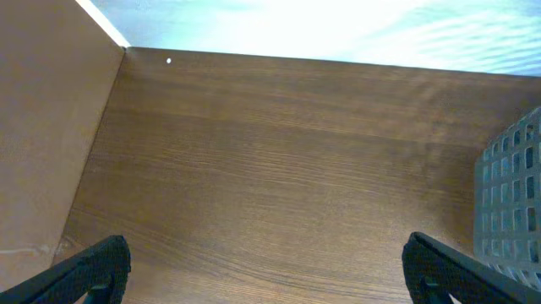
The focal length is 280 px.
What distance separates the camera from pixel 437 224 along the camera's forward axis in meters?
0.44

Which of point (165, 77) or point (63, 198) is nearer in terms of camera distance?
point (63, 198)

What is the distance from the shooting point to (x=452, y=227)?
43.4 cm

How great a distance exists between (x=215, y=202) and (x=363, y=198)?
25.5cm

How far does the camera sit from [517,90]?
1.601 ft

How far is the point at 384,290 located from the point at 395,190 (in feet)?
0.52

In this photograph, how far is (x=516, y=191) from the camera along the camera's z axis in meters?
0.34

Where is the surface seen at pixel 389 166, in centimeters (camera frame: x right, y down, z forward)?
(20.4, 2.4, 47.2)

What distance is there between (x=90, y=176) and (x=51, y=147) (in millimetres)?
86

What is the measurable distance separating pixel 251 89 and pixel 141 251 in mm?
357

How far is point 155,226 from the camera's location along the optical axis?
1.583 feet

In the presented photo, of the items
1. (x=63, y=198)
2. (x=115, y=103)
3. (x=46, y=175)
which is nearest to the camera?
(x=46, y=175)

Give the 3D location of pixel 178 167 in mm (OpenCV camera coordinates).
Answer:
(-171, 28, 510)

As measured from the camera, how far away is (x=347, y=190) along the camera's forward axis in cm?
46.7

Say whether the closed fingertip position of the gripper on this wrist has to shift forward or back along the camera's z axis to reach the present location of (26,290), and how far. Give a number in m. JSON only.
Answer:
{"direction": "back", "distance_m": 0.037}

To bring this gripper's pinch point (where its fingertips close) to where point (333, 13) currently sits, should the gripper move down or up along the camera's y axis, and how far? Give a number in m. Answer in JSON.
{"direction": "up", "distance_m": 0.253}

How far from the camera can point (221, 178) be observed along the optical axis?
19.53 inches

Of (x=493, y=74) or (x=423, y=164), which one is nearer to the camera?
(x=423, y=164)

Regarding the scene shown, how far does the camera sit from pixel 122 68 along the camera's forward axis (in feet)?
1.94

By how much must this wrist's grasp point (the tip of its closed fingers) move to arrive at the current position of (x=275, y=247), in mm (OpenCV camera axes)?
(9, 122, 357)

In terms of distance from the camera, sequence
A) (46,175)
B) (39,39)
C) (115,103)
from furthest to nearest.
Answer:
(115,103)
(46,175)
(39,39)

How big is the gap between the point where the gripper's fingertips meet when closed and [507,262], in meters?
0.38

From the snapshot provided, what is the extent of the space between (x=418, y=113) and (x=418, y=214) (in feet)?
0.59

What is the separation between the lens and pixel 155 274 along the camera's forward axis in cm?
45.9

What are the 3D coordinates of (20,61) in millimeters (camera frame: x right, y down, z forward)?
(-370, -135, 402)

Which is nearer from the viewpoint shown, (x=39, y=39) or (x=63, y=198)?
(x=39, y=39)

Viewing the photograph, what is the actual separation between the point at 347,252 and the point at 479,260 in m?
0.19
